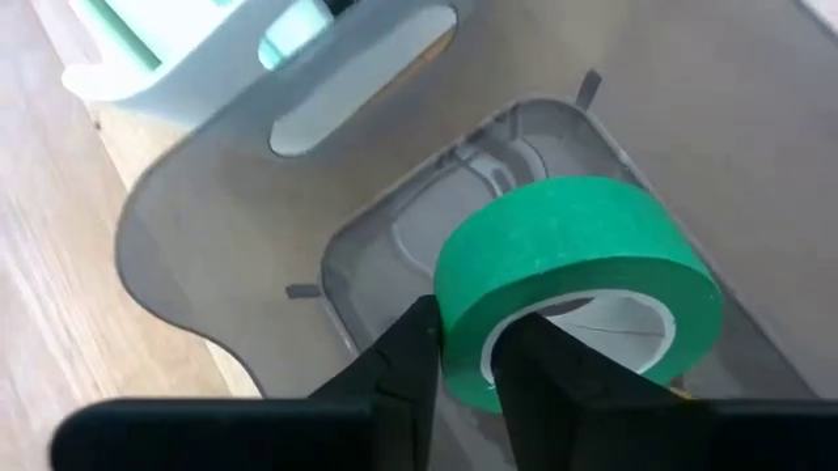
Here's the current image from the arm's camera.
Aim at the green tape roll at (575, 283) image vertical direction ... Up.
required lateral move for the green tape roll at (575, 283) ... Right.
lens-to-green tape roll at (575, 283) distance ... 0.08 meters.
